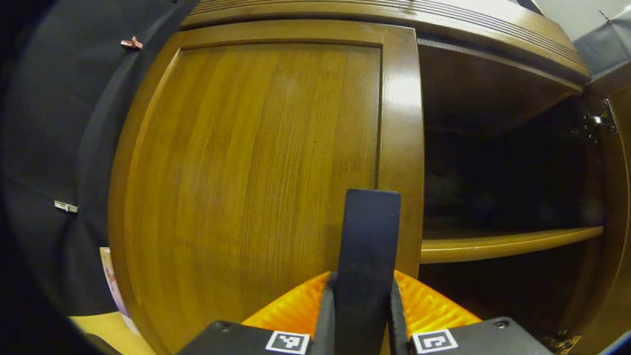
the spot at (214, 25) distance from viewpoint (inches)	8.0
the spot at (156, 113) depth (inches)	7.3
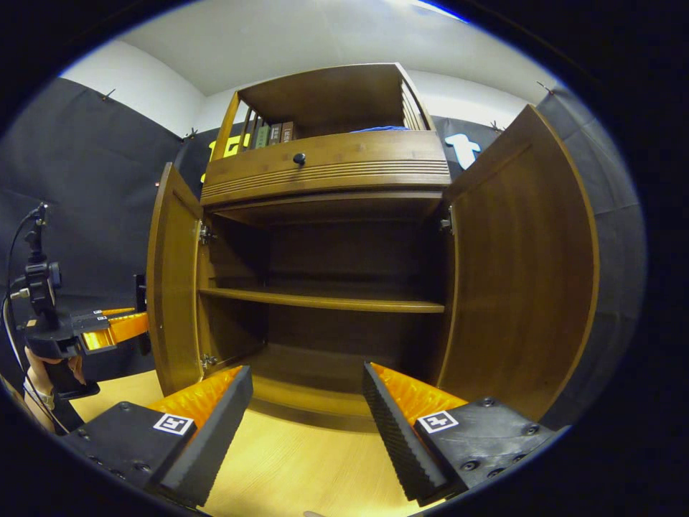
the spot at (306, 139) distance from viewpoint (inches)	17.5
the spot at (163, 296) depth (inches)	10.5
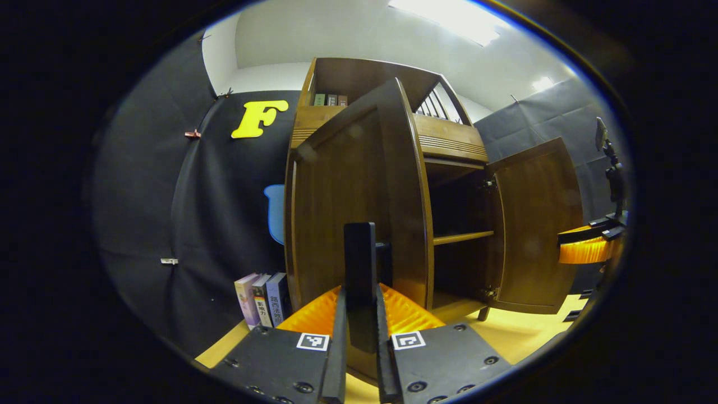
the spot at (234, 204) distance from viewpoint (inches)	27.7
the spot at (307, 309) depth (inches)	3.8
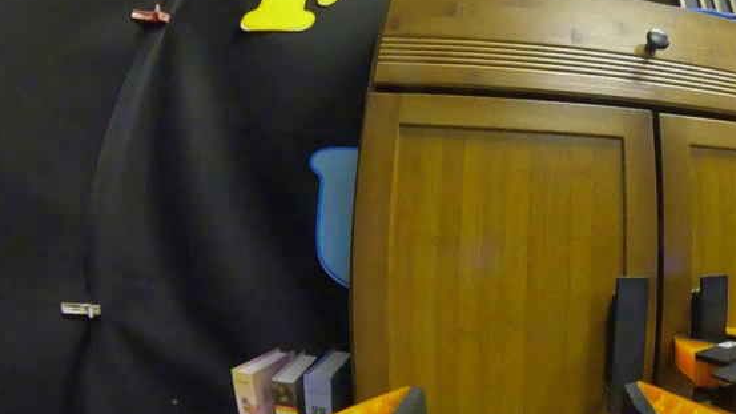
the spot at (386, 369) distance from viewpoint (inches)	14.4
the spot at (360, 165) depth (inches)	15.3
